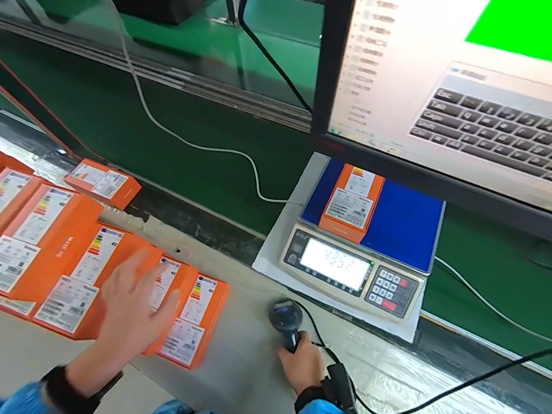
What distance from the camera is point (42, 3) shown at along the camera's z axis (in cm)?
165.2

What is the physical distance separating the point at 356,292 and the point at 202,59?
1586mm

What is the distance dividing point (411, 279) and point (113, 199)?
0.785 m

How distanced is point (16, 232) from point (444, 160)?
60.0 centimetres

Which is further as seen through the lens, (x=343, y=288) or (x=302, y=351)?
(x=343, y=288)

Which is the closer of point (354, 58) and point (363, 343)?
point (354, 58)

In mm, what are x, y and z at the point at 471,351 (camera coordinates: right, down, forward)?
(422, 311, 539)

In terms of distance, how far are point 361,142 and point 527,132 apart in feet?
0.340

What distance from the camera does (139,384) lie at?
24.58 inches

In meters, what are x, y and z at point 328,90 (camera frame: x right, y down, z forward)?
(0.040, -0.088, 0.189)

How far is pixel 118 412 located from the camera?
587 millimetres

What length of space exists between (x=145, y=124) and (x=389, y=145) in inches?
62.85

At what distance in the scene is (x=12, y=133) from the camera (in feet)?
3.398

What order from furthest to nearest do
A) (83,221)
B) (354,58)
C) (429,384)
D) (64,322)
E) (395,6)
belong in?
1. (429,384)
2. (83,221)
3. (64,322)
4. (354,58)
5. (395,6)

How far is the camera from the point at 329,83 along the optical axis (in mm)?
184

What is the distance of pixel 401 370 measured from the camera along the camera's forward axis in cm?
52.2

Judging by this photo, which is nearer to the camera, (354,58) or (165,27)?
(354,58)

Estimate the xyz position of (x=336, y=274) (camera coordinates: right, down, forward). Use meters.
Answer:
(0.135, 0.152, 0.560)

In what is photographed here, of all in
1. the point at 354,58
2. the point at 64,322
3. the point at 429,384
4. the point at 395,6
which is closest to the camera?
the point at 395,6

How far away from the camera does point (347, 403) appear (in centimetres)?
37.6

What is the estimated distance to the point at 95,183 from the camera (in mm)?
736

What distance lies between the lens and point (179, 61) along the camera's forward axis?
1.505 metres

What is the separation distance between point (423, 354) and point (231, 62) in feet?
5.524
